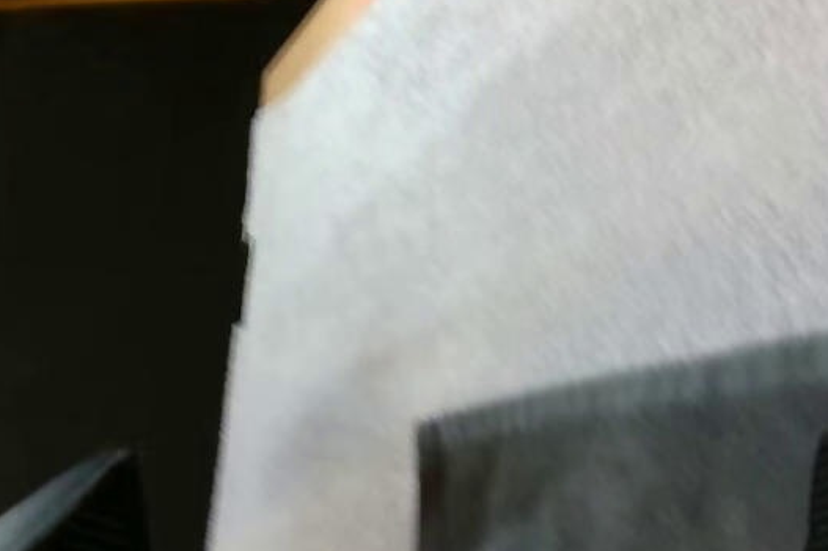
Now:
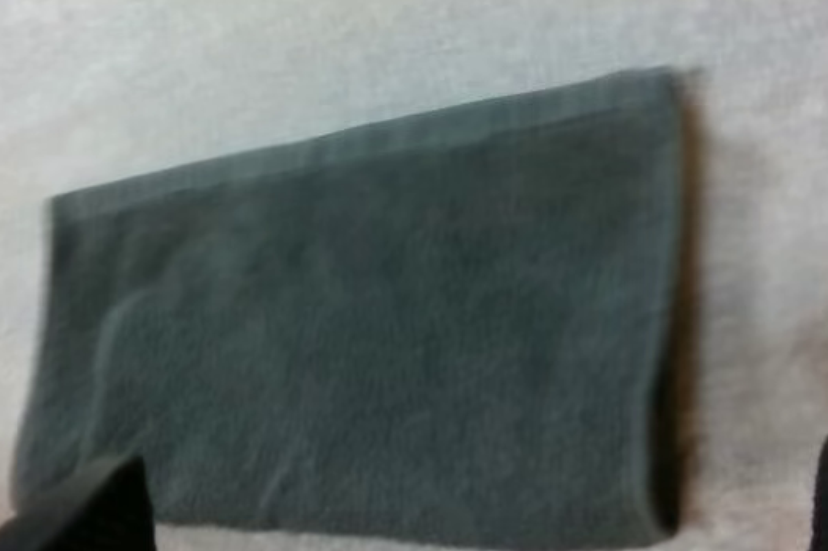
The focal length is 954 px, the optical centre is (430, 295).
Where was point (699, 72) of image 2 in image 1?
out of view
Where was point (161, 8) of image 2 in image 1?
[520, 209]
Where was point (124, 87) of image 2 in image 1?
[488, 296]
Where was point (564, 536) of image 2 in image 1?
out of view
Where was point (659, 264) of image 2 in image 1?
out of view
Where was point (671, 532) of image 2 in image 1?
out of view
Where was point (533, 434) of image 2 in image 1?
out of view
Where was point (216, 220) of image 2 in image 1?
[591, 452]
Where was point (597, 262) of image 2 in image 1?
out of view
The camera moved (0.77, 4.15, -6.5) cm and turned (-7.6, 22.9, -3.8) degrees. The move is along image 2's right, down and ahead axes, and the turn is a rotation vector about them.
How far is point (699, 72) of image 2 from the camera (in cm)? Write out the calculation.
Match in image 1: out of view, so can't triangulate
Depth by eye: about 29.0 cm
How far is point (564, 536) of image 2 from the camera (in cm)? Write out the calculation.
Match in image 1: out of view, so can't triangulate
Depth by eye: about 28.8 cm
